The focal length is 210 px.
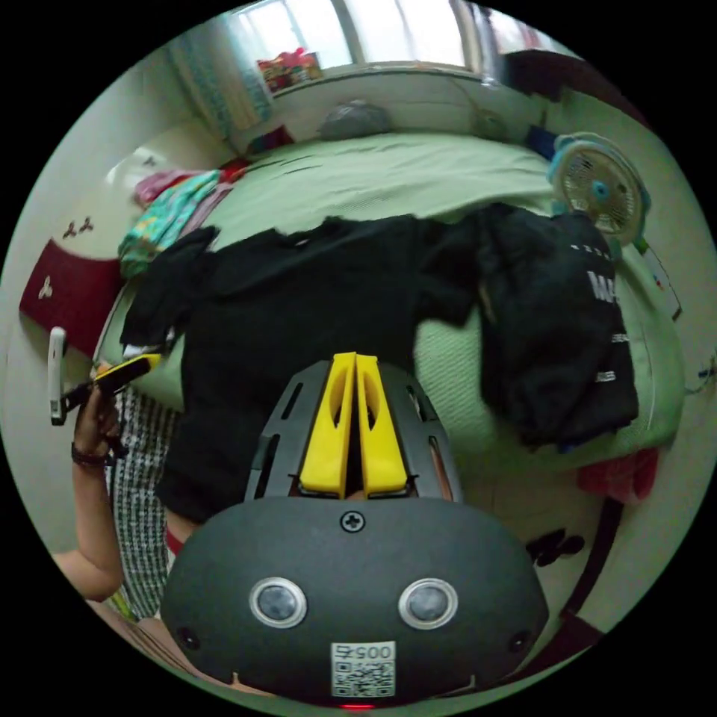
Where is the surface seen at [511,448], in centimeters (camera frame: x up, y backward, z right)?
(-11.5, -22.9, 20.6)

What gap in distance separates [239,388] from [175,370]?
0.799 feet

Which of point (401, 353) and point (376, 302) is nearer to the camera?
point (401, 353)

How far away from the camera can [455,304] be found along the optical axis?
0.926 ft

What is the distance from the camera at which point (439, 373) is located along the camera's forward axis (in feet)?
0.861

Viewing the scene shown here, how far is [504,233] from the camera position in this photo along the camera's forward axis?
0.220 metres

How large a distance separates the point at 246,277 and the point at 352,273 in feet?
0.815

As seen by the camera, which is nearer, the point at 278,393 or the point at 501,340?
the point at 501,340

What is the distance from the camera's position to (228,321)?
369mm

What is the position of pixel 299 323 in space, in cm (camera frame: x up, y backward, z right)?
(6.8, -32.8, -9.9)

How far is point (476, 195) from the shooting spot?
34.3cm

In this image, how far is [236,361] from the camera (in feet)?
1.095

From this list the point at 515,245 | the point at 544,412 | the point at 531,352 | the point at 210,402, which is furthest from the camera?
the point at 210,402

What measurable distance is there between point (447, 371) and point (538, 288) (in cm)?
15.9

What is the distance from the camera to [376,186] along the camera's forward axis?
0.453 meters

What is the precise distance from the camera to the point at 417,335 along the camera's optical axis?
285 mm

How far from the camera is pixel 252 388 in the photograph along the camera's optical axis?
310mm

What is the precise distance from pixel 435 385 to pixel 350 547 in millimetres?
242

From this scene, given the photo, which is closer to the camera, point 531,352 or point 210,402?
point 531,352

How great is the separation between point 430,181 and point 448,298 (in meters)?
0.433

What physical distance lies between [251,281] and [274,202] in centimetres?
38.7

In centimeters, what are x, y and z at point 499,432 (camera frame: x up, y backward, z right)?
(-8.9, -23.1, 18.2)

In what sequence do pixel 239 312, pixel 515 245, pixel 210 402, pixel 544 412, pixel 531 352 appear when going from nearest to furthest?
1. pixel 544 412
2. pixel 531 352
3. pixel 515 245
4. pixel 210 402
5. pixel 239 312
